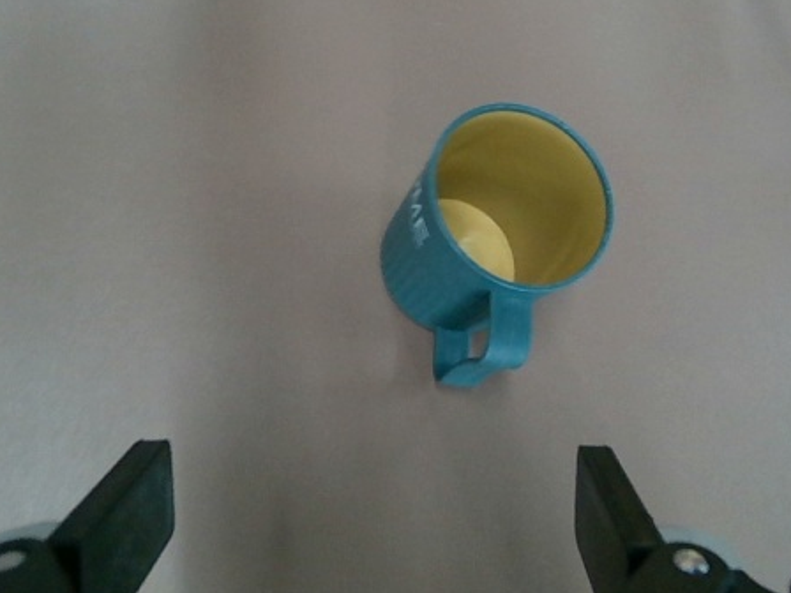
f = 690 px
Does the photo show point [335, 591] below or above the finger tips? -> Below.
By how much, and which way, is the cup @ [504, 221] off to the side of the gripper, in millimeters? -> 53 mm right.
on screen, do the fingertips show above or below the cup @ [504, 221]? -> Below.
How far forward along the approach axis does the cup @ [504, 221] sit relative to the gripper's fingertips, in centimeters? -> 18.9 cm.
